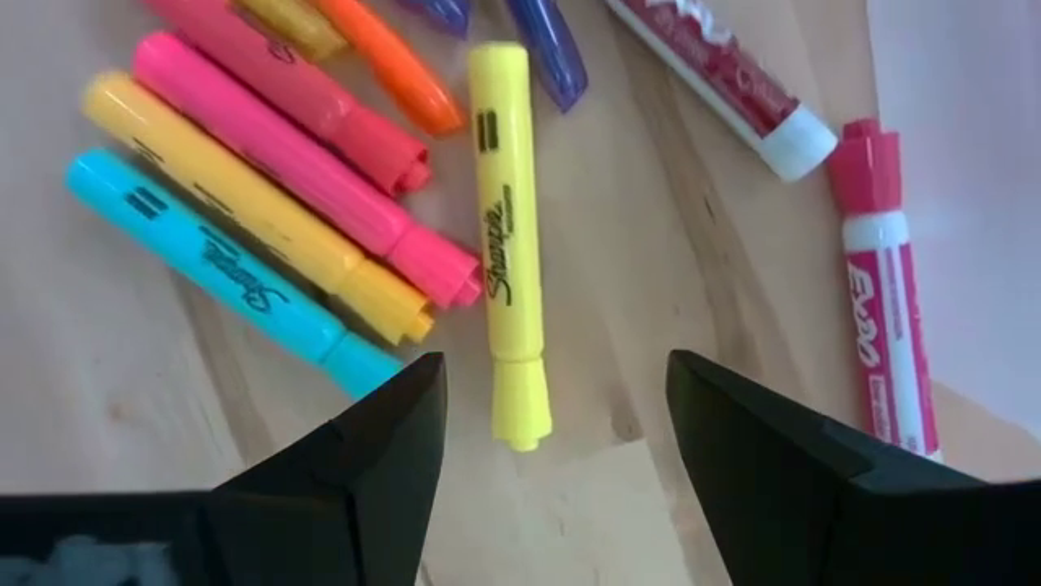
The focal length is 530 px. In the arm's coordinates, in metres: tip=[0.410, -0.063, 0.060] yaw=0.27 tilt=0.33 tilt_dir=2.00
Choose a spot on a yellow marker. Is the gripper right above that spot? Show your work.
Yellow marker: at (124, 108)
Where the gripper would land: (559, 340)
Gap right in the picture ≈ -0.128 m
Gap up in the picture ≈ 0.070 m
Picture right, in the arm's axes = (cos(yaw), sin(yaw)) = (cos(0.27), sin(0.27)) = (0.964, 0.267)
Picture up, in the arm's axes = (-sin(yaw), cos(yaw)) = (-0.267, 0.964)
Move = gap right · picture right + gap up · picture up = -0.128 · (0.964, 0.267) + 0.070 · (-0.267, 0.964) = (-0.142, 0.033) m
Goal = tip + move = (0.410, -0.063) + (-0.142, 0.033) = (0.268, -0.030) m
Length of the move = √((-0.142)² + 0.033²) = 0.146 m
Lined up (within 0.02 m)? 0.146 ≥ 0.02, so no
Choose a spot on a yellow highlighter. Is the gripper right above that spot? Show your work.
Yellow highlighter: at (313, 41)
Where the gripper would land: (559, 340)
Gap right in the picture ≈ -0.076 m
Gap up in the picture ≈ 0.093 m
Picture right, in the arm's axes = (cos(yaw), sin(yaw)) = (cos(0.27), sin(0.27)) = (0.964, 0.267)
Picture up, in the arm's axes = (-sin(yaw), cos(yaw)) = (-0.267, 0.964)
Move = gap right · picture right + gap up · picture up = -0.076 · (0.964, 0.267) + 0.093 · (-0.267, 0.964) = (-0.098, 0.069) m
Goal = tip + move = (0.410, -0.063) + (-0.098, 0.069) = (0.312, 0.006) m
Length of the move = √((-0.098)² + 0.069²) = 0.120 m
Lined up (within 0.02 m)? 0.120 ≥ 0.02, so no
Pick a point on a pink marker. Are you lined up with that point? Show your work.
Pink marker: at (174, 72)
Where the gripper would land: (559, 340)
Gap right in the picture ≈ -0.114 m
Gap up in the picture ≈ 0.080 m
Picture right, in the arm's axes = (cos(yaw), sin(yaw)) = (cos(0.27), sin(0.27)) = (0.964, 0.267)
Picture up, in the arm's axes = (-sin(yaw), cos(yaw)) = (-0.267, 0.964)
Move = gap right · picture right + gap up · picture up = -0.114 · (0.964, 0.267) + 0.080 · (-0.267, 0.964) = (-0.131, 0.047) m
Goal = tip + move = (0.410, -0.063) + (-0.131, 0.047) = (0.279, -0.016) m
Length of the move = √((-0.131)² + 0.047²) = 0.139 m
Lined up (within 0.02 m)? 0.139 ≥ 0.02, so no
